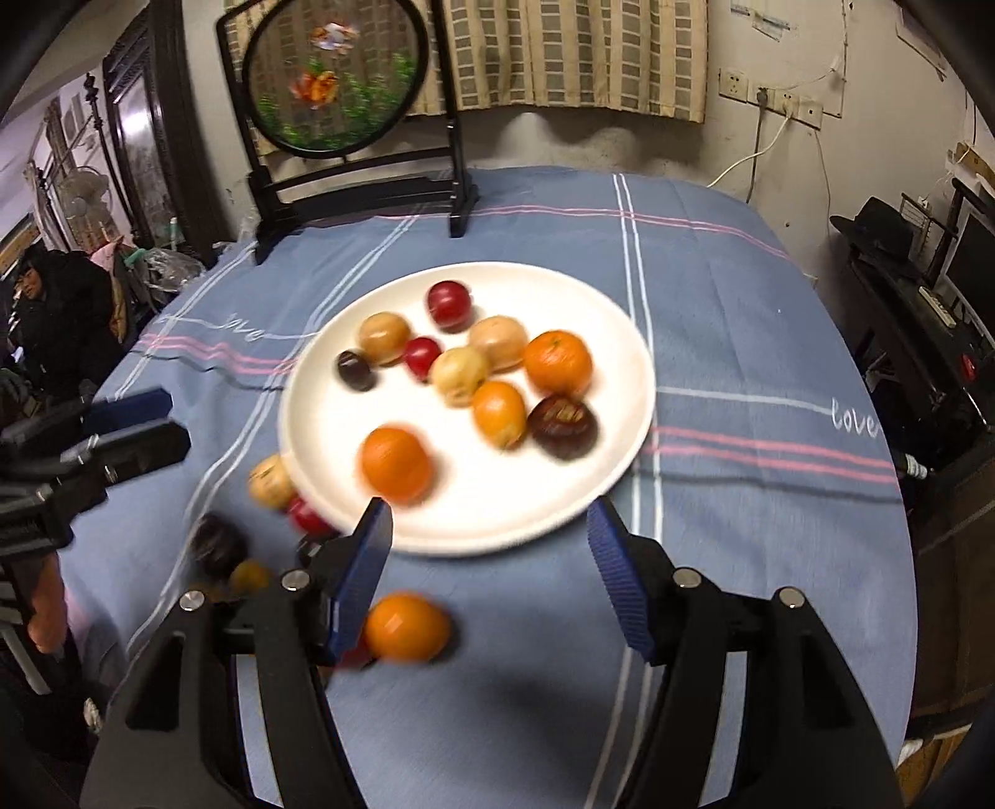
A slot cut to match the width of the orange at (558, 358) is used for the white plate at (492, 498). Is the slot too wide or too narrow for it? too narrow
Would the white plate at (492, 498) slide through a gap that the orange at (558, 358) only barely fits through? no
